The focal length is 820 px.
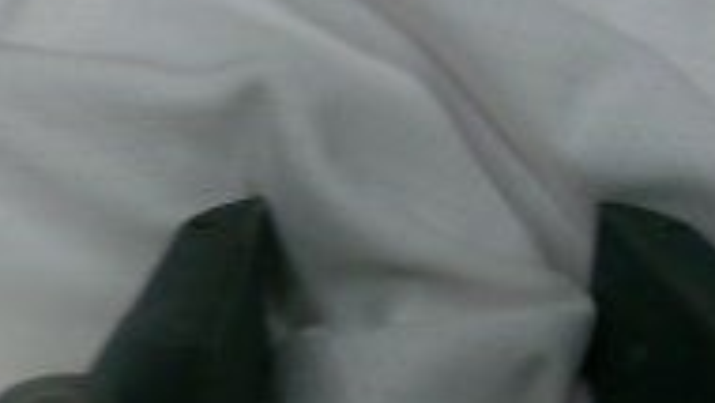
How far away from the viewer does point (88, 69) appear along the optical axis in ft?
0.38

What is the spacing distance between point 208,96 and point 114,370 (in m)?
0.05

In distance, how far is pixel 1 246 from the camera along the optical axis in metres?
0.10

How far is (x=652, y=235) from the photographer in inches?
3.61

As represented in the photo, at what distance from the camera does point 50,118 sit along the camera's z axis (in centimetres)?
11.1

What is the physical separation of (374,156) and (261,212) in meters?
0.02

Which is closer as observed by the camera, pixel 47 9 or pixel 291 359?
pixel 291 359

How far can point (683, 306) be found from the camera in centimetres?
7.8

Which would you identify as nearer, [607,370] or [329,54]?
[607,370]

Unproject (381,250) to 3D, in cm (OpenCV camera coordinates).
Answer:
(0.3, 0.6, 10.2)

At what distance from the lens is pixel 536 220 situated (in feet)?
0.36

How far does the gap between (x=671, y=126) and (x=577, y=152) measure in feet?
0.04

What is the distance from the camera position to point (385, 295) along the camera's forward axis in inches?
4.06

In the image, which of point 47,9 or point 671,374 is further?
point 47,9

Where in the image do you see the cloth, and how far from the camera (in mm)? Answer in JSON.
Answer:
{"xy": [449, 1], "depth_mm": 121}

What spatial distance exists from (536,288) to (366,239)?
0.02 m

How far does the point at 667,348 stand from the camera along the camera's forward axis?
3.15 inches

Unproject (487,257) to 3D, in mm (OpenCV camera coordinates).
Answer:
(17, 7, 105)
